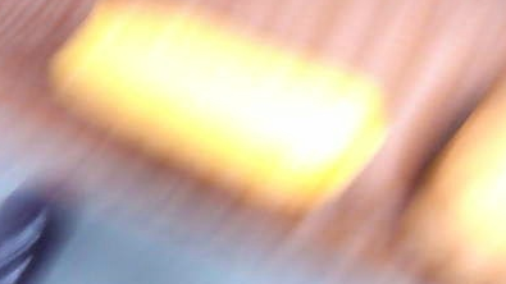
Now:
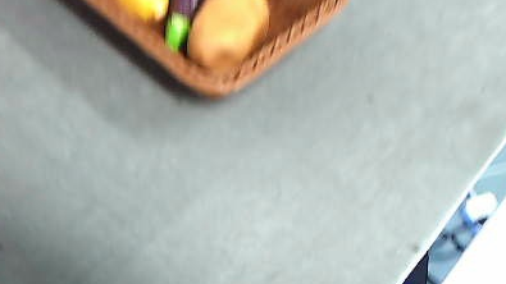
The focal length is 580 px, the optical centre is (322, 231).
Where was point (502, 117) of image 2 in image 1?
out of view
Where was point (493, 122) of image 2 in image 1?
out of view
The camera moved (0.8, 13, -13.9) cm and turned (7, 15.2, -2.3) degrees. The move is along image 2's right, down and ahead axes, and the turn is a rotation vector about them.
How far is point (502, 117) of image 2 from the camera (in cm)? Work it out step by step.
Match in image 1: out of view, so can't triangulate
Estimated depth ≈ 57.6 cm
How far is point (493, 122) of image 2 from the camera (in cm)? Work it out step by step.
Match in image 1: out of view, so can't triangulate
Estimated depth ≈ 57.1 cm
